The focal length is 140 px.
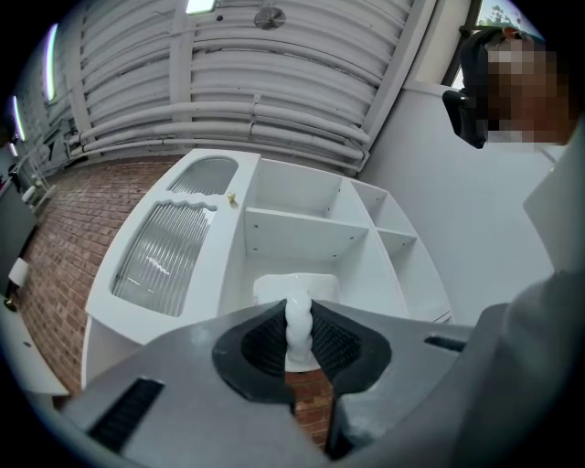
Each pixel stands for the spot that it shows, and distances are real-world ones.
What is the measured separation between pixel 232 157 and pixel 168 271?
17.51 inches

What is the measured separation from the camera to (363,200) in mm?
703

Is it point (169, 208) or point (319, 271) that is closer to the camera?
point (169, 208)

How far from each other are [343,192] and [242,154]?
18.38 inches

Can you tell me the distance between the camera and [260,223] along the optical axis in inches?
14.93

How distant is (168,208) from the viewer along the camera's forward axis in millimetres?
274

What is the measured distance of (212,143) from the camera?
0.943 metres

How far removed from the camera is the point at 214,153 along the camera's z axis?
0.464 m

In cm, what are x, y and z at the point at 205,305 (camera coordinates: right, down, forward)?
(-13.5, 11.2, 17.7)

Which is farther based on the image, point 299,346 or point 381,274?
point 381,274

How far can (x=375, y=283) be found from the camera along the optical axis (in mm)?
364

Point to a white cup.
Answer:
(295, 287)

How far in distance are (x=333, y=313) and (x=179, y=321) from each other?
8.77 inches

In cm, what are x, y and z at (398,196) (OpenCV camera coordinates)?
(84.8, -29.5, 92.4)

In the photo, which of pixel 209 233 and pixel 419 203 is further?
pixel 419 203

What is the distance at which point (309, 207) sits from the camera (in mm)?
734

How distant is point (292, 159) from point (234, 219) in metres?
1.108

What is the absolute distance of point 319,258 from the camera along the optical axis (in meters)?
0.558
